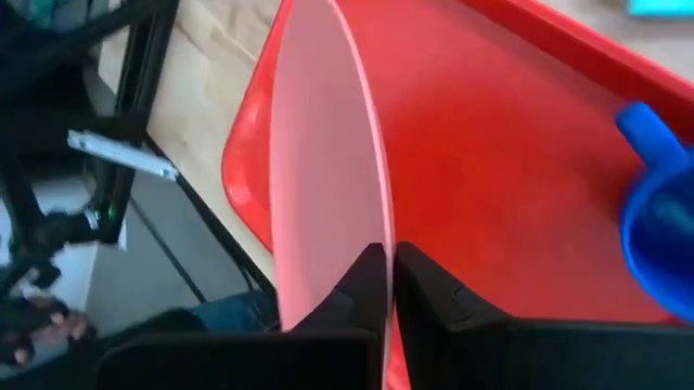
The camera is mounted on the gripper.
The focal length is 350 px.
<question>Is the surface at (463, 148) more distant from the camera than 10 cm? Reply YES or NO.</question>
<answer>YES</answer>
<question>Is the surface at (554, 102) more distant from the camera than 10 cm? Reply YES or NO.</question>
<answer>YES</answer>
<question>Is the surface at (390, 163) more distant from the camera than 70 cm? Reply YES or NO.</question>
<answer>NO</answer>
